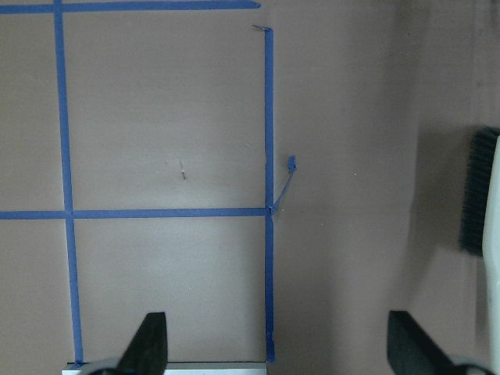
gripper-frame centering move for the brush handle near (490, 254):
24.0 cm to the right, 3.7 cm down
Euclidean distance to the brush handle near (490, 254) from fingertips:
33.0 cm
